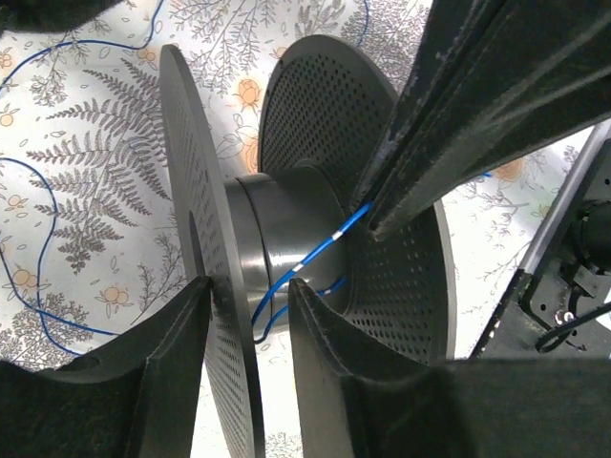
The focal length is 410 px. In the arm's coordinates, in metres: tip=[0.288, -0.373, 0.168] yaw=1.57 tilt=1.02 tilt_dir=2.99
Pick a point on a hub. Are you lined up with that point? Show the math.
Hub: at (284, 224)
Spot straight below the gripper: (242, 285)
Offset right in the image ≈ 0.018 m
Offset up in the image ≈ 0.025 m
Image right, in the arm's axes = (cos(yaw), sin(yaw)) = (cos(1.57), sin(1.57)) = (0.001, 1.000)
Image up, in the arm's axes = (-sin(yaw), cos(yaw)) = (-1.000, 0.001)
Move = offset right × image right + offset up × image up = 0.018 × (0.001, 1.000) + 0.025 × (-1.000, 0.001) = (-0.025, 0.018) m
New position = tip + move = (0.288, -0.373) + (-0.025, 0.018) = (0.263, -0.355) m
Length of the move = √((-0.025)² + 0.018²) = 0.031 m
Lined up (within 0.02 m)? 0.031 ≥ 0.02, so no
